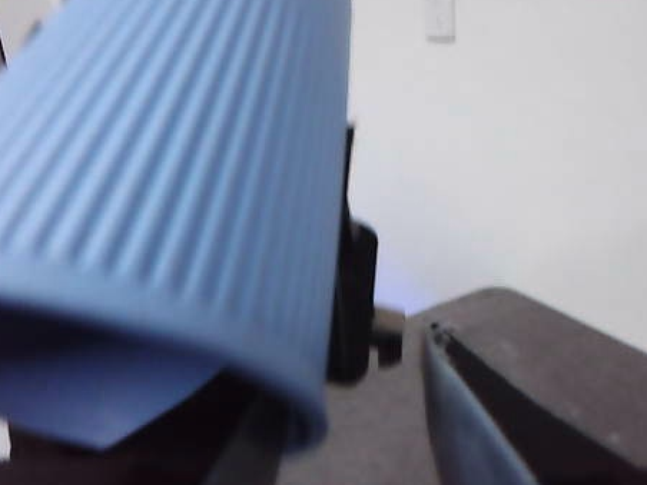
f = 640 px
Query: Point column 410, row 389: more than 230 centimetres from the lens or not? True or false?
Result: false
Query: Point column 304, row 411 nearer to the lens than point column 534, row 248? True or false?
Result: true
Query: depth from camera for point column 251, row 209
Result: Roughly 8.2 centimetres.
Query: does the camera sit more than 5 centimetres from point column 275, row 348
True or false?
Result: true
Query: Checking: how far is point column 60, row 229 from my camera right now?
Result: About 6.9 centimetres from the camera.
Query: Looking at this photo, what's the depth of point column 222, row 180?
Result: It's 8.2 centimetres away.
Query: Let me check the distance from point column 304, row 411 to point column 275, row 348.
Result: About 1.5 centimetres.
